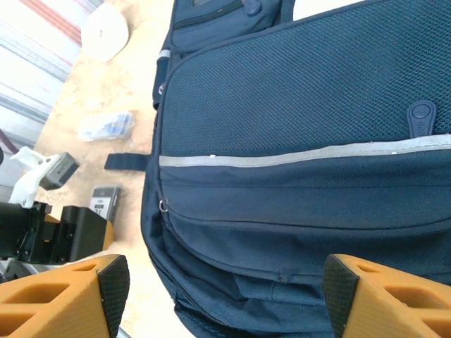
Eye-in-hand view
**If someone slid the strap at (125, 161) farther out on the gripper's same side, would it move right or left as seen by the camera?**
Left.

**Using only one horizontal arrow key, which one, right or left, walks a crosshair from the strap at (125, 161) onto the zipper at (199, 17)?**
Right.

